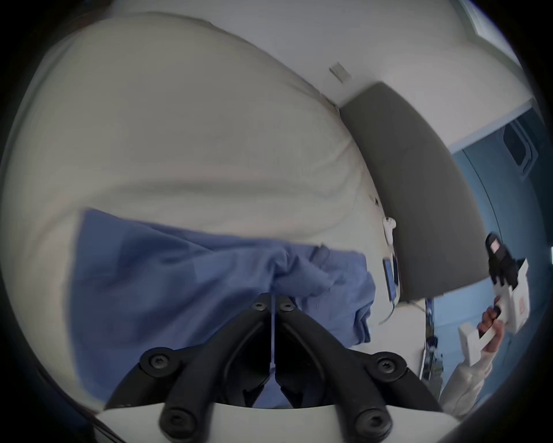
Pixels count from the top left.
Range to point (291, 209)?
A) 13.8cm B) 51.9cm C) 26.7cm
C
Camera-to-point (409, 303) range?
A) 80.5cm B) 118.7cm C) 175.2cm D) 54.5cm
D
At what distance from the camera does point (333, 213) appear?
A) 35.5cm B) 61.1cm
A
Check whether point (373, 232) lies at a greater depth than point (244, 145).
A) No B) Yes
B
distance camera point (340, 176)
A) 152.2cm B) 47.0cm C) 84.5cm D) 26.1cm
B
How long would a straight line from point (273, 209) to point (340, 176) be?
A) 56.4cm B) 32.8cm
B
Let me know the depth of point (273, 209).
A) 5.0cm B) 2.3cm C) 11.0cm D) 24.1cm
D
